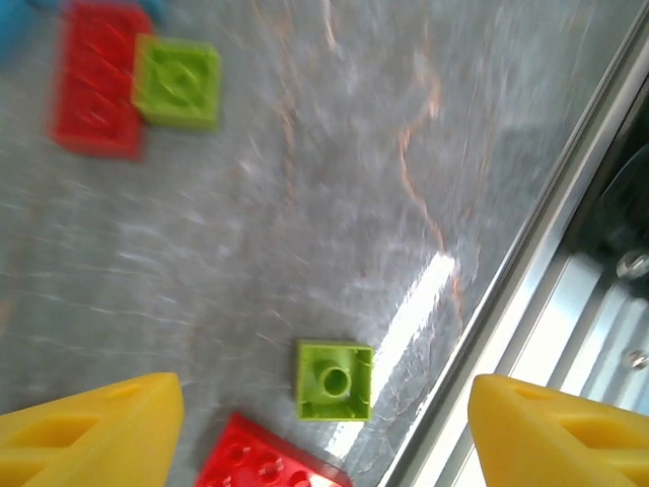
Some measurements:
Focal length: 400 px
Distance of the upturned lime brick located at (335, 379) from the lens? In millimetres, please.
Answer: 178
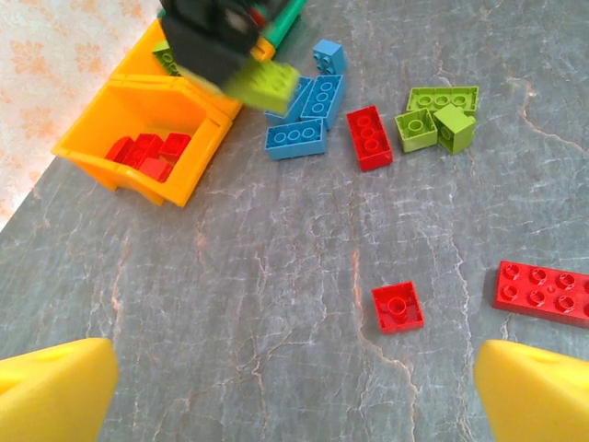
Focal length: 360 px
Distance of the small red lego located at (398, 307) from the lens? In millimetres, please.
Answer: 276
